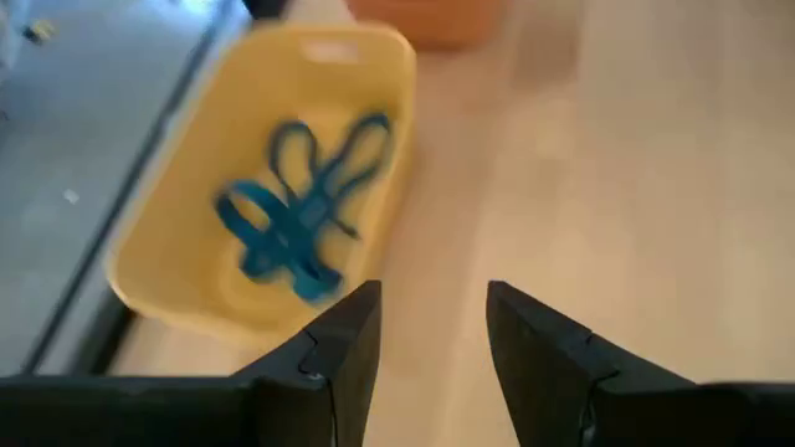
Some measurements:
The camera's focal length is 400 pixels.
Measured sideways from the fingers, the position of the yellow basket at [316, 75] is 8 cm to the left.
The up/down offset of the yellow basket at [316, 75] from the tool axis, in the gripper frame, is 6 cm up.
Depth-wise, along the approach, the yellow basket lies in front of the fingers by 23 cm.
